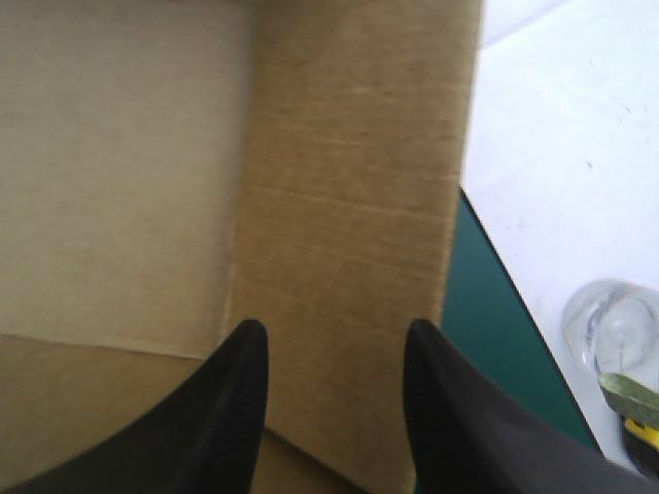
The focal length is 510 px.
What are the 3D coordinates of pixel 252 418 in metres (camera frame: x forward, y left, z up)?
(0.103, 0.015, -0.039)

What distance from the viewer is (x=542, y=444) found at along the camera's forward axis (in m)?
0.071

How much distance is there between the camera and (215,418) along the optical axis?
0.078m

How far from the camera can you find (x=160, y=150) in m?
0.256

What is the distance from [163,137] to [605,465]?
0.236 metres

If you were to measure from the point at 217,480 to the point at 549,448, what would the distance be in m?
0.047

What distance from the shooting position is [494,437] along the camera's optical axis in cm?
7.3

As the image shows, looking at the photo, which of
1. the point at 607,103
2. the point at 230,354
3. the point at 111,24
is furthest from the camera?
the point at 607,103

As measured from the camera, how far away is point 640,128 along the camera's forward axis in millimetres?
315

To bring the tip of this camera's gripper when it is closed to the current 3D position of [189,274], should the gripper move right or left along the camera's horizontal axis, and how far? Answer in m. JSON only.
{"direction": "left", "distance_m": 0.072}

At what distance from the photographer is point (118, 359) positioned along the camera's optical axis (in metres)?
0.259

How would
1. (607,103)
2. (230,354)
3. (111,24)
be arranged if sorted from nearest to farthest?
(230,354) → (111,24) → (607,103)

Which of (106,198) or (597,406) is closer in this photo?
(106,198)

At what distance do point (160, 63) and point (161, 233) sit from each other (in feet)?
0.277

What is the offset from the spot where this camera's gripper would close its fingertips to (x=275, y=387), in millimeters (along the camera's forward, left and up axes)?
(81, 23, -34)

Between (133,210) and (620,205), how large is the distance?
28.3cm

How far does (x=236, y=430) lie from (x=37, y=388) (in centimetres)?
21.7

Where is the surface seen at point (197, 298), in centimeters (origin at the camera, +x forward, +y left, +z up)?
(26.1, 6.7, -3.9)

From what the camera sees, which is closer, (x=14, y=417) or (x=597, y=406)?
(x=14, y=417)

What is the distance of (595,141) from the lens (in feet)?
1.024

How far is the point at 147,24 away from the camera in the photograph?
25.3 cm

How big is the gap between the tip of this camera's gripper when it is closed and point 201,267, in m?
0.154

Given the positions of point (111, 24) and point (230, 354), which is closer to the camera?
point (230, 354)

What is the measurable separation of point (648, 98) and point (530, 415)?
12.01 inches

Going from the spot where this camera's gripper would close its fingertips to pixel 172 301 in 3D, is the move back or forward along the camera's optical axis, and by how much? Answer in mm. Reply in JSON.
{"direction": "forward", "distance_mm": 138}

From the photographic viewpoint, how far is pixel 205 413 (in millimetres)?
79

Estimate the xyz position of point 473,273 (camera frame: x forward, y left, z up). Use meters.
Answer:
(0.263, -0.075, -0.026)
